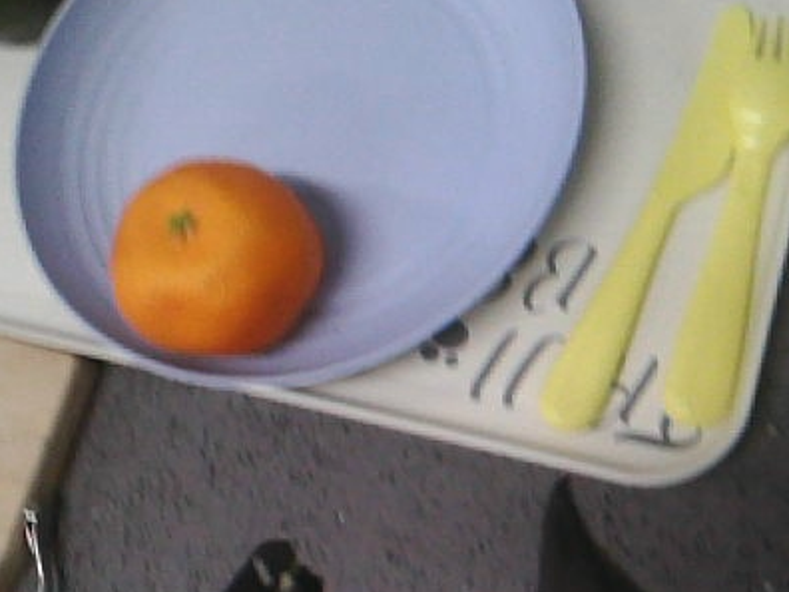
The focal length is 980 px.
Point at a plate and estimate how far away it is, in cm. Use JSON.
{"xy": [373, 42], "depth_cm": 39.5}
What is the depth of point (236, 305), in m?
0.321
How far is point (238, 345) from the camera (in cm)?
33.4
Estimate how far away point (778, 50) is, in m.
0.345
